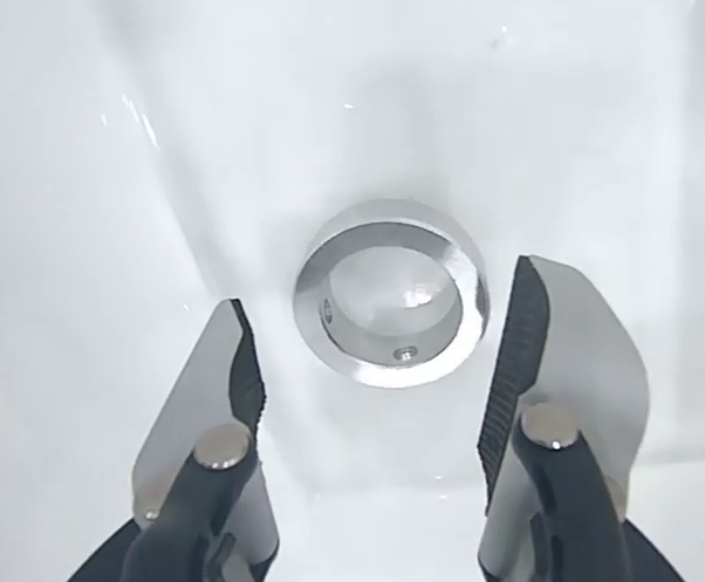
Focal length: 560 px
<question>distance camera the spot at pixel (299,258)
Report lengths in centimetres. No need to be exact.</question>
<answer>15 centimetres</answer>
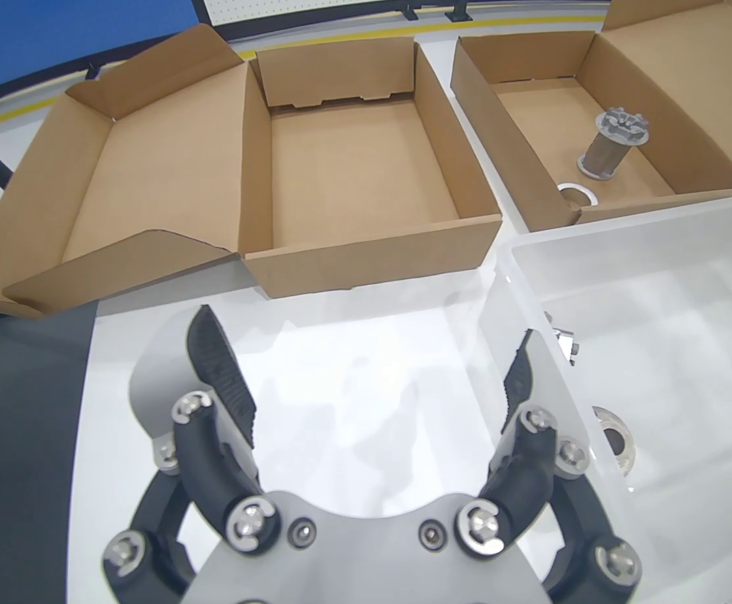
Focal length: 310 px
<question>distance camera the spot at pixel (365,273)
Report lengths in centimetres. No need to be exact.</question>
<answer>28 centimetres</answer>
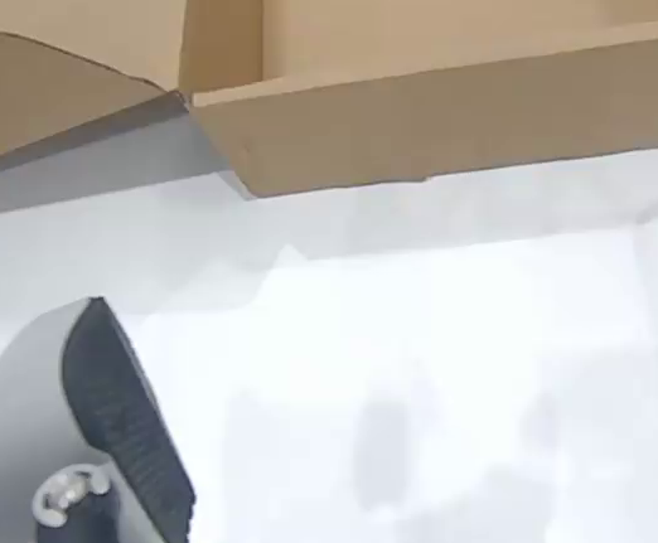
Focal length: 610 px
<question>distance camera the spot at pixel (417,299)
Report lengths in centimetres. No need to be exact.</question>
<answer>24 centimetres</answer>
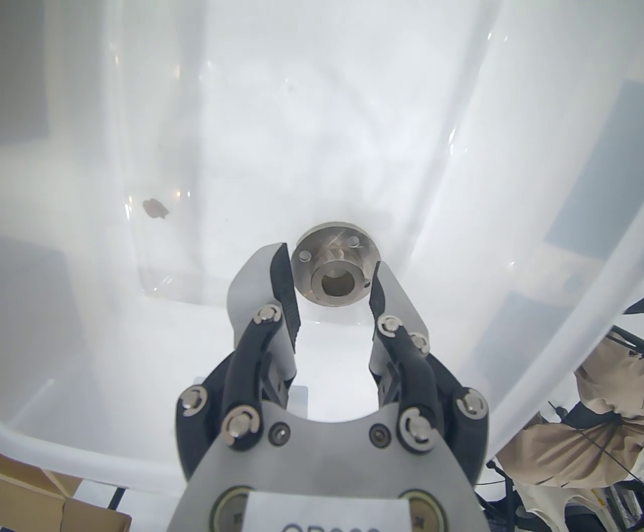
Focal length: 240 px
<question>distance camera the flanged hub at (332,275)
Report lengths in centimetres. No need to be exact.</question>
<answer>12 centimetres</answer>
